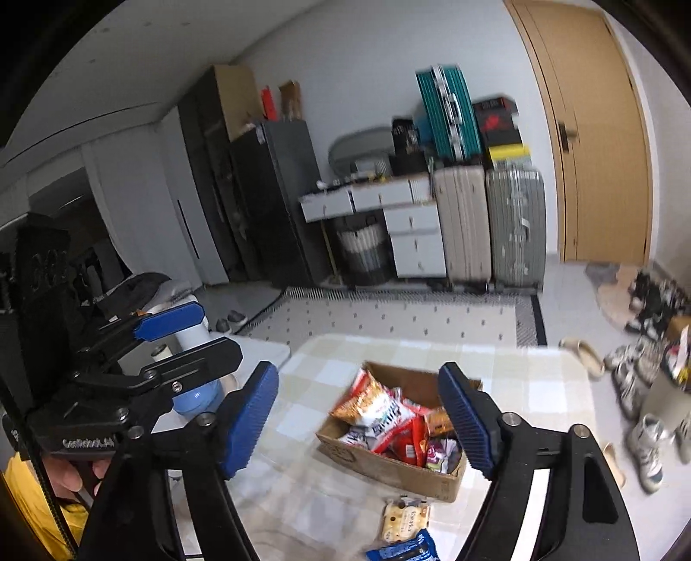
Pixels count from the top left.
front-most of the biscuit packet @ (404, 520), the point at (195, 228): The biscuit packet @ (404, 520)
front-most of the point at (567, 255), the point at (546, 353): The point at (546, 353)
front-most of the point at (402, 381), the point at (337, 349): The point at (402, 381)
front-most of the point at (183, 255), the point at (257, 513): The point at (257, 513)
